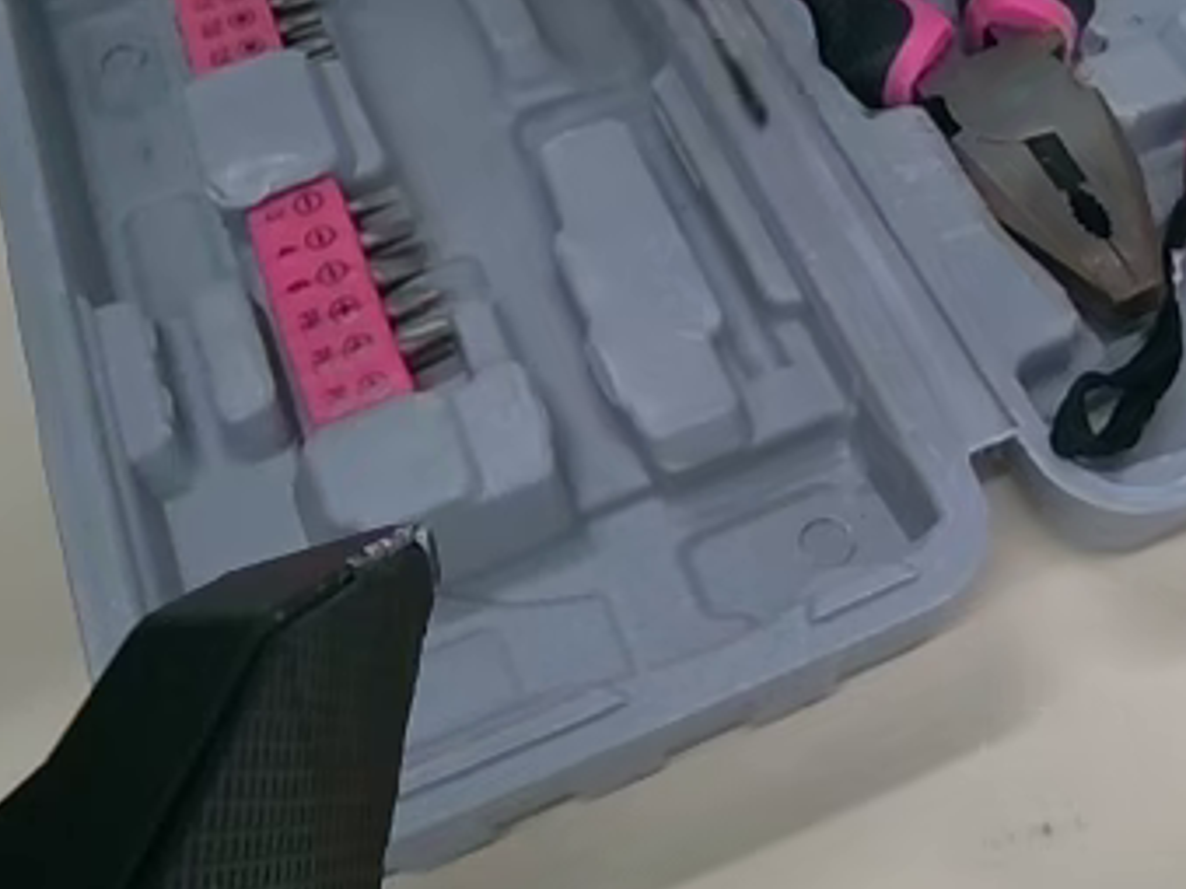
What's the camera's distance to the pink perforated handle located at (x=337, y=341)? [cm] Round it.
Roughly 21 centimeters.
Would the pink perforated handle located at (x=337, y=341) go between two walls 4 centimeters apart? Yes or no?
Yes.
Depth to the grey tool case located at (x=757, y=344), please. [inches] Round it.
The grey tool case located at (x=757, y=344) sits about 8 inches away.
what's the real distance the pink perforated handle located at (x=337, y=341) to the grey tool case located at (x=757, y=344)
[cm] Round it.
They're about 6 centimeters apart.
